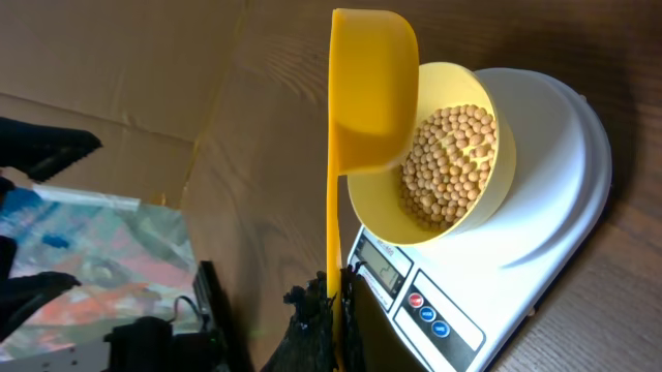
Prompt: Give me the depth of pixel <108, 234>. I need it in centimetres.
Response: ~95.3 centimetres

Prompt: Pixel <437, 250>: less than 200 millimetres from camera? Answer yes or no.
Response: No

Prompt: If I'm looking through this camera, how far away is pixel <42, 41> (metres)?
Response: ~0.703 metres

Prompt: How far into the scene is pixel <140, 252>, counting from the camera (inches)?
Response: ~40.3 inches

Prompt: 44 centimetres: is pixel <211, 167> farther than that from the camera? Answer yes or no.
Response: Yes

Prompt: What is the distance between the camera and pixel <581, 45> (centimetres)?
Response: ~22.5 centimetres

